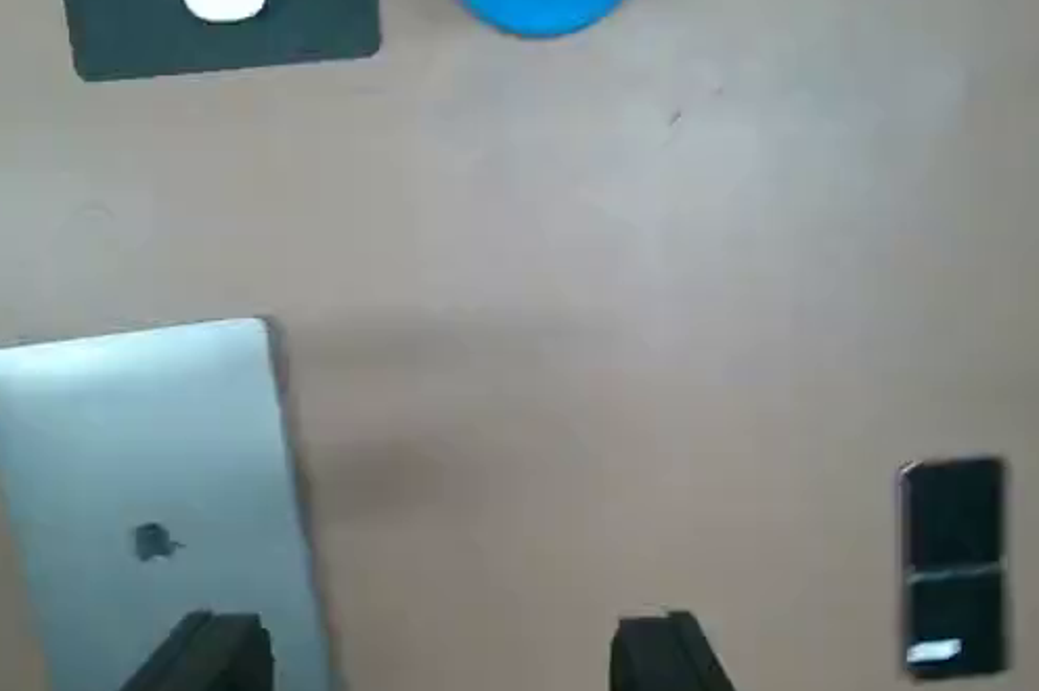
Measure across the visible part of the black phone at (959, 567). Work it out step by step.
True size ~ 7.6 cm
Opposite edges: (902, 569), (1005, 567)
Apparent size = sqrt((1005 - 902)**2 + (569 - 567)**2) = 103 px
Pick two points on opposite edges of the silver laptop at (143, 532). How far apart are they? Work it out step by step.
True size ~ 21.2 cm
Opposite edges: (22, 554), (298, 505)
Apparent size = sqrt((298 - 22)**2 + (554 - 505)**2) = 280 px
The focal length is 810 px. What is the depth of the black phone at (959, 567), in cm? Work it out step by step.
Distance from the camera = focal length * true size / apparent size = 810 * 7.6 / 103 = 59.8 cm
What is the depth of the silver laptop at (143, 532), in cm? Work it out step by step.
Distance from the camera = focal length * true size / apparent size = 810 * 21.2 / 280 = 61.3 cm
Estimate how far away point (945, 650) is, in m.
0.602
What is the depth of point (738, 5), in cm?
52.8
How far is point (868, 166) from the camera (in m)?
0.544
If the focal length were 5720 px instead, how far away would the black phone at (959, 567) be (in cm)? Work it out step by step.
Distance from the camera = focal length * true size / apparent size = 5720 * 7.6 / 103 = 422.1 cm
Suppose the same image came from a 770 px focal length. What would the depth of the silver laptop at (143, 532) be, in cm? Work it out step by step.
Distance from the camera = focal length * true size / apparent size = 770 * 21.2 / 280 = 58.3 cm
